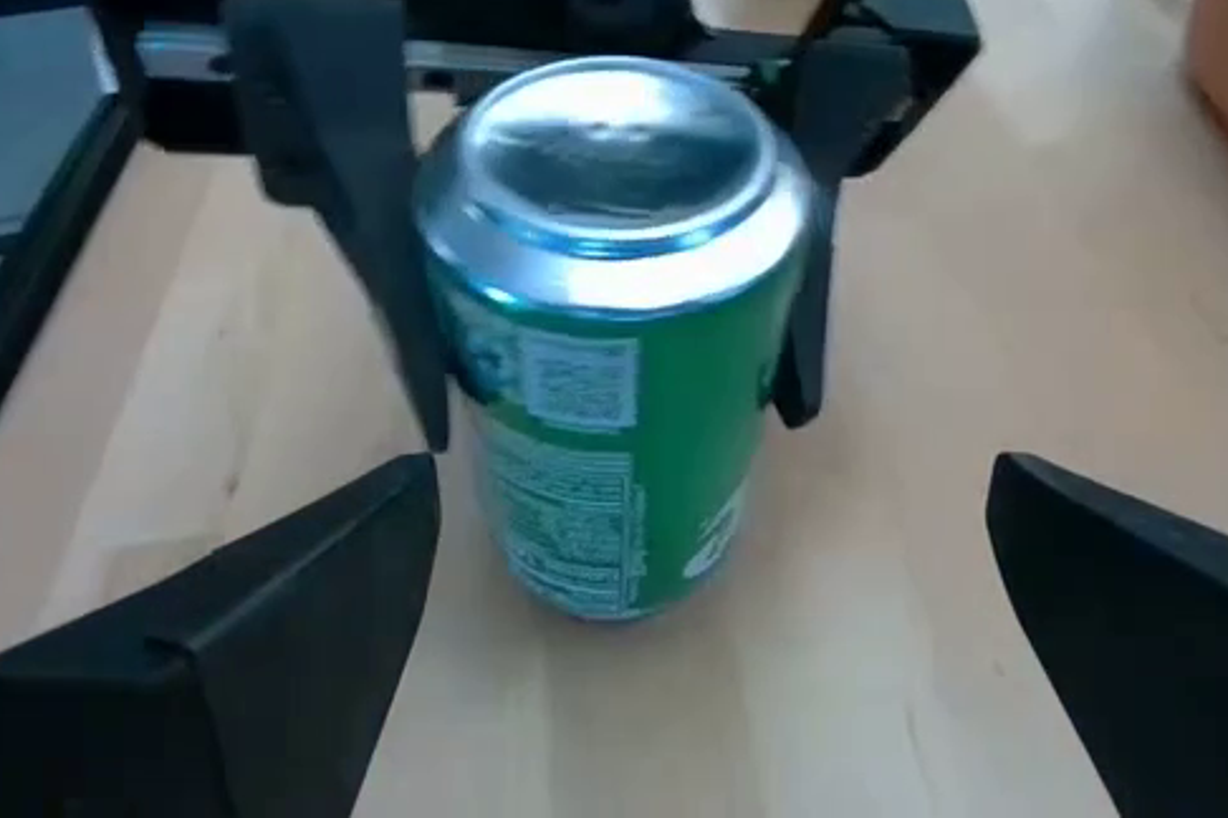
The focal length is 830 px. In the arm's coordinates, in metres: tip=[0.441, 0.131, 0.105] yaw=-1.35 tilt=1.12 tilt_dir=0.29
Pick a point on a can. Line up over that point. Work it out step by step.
Can: pixel (610, 390)
Going straight down, the gripper lands at: (756, 759)
Gap right in the image ≈ -0.016 m
Gap up in the image ≈ 0.023 m
Image right, in the arm's axes = (cos(yaw), sin(yaw)) = (cos(-1.35), sin(-1.35)) = (0.219, -0.976)
Image up, in the arm's axes = (-sin(yaw), cos(yaw)) = (0.976, 0.219)
Move = gap right * image right + gap up * image up = -0.016 * (0.219, -0.976) + 0.023 * (0.976, 0.219) = (0.019, 0.021) m
Goal = tip + move = (0.441, 0.131) + (0.019, 0.021) = (0.460, 0.152) m
Length of the move = sqrt(0.019^2 + 0.021^2) = 0.028 m
Lined up to begin with (within 0.02 m)? 0.028 >= 0.02, so no
